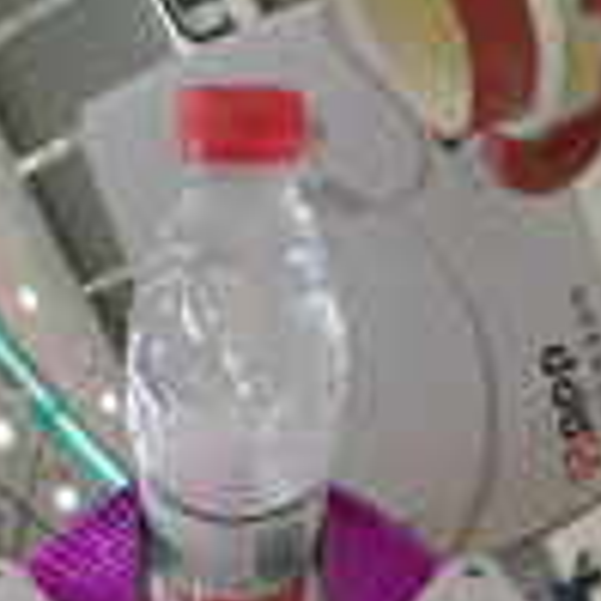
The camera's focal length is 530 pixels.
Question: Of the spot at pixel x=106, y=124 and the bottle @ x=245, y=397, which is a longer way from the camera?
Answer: spot at pixel x=106, y=124

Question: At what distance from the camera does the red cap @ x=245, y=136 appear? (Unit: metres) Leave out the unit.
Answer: 0.096

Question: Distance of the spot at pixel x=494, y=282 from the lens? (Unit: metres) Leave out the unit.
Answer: 0.238

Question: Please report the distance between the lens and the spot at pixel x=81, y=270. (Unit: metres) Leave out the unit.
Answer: 4.966

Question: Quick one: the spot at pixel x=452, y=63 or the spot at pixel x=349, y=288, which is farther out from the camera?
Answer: spot at pixel x=349, y=288

